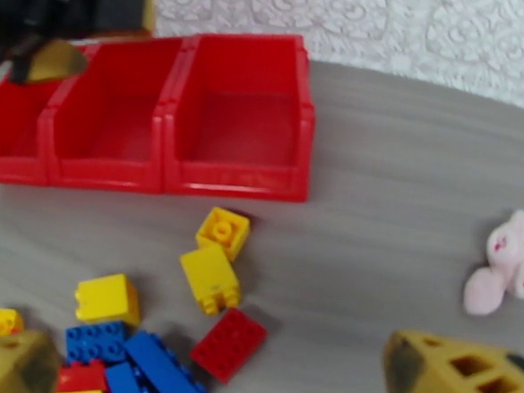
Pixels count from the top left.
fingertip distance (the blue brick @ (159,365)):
157 mm
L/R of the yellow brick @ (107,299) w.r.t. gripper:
Left
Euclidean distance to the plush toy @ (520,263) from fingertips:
271 mm
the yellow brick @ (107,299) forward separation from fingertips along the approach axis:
126 mm
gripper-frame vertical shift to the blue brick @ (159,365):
128 mm down
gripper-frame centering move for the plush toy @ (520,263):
237 mm right, then 81 mm down
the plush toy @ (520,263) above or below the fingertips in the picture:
Above
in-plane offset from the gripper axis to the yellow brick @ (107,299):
88 mm left, then 114 mm down
